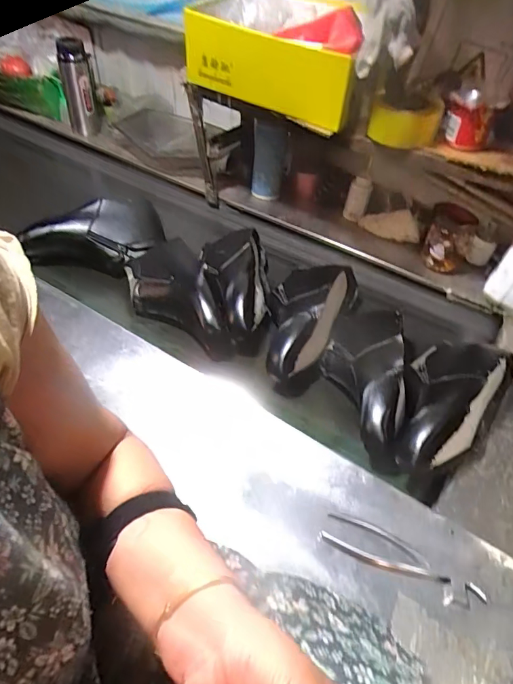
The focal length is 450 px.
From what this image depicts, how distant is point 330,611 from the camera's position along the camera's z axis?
1.416 ft

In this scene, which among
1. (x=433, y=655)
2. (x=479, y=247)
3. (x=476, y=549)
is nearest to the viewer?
(x=433, y=655)

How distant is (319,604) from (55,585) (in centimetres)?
27.2

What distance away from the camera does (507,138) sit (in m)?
0.753

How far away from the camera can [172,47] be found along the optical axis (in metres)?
1.052

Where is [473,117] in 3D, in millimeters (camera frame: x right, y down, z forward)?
(350, -362, 731)

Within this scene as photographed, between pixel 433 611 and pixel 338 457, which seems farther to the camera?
pixel 338 457

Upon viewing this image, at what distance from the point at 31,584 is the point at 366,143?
2.631 ft

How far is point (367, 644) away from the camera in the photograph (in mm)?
416

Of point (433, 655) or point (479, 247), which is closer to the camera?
point (433, 655)

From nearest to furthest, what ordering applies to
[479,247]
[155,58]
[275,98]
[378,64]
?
[378,64] → [275,98] → [479,247] → [155,58]

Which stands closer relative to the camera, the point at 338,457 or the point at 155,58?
the point at 338,457

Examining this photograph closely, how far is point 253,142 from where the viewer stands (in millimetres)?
1110

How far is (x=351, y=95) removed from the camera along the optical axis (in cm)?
73.3

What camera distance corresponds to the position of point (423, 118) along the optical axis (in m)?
0.747

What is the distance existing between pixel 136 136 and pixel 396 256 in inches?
28.49

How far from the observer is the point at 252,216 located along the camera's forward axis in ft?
3.497

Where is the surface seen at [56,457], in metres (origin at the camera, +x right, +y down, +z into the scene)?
(-0.168, 0.098, 0.383)

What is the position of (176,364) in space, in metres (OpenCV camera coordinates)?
(-0.127, 0.035, 0.717)

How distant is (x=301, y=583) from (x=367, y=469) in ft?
0.694

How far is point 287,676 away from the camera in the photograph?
0.232m

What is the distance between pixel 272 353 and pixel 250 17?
68.2cm

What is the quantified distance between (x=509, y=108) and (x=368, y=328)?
401mm
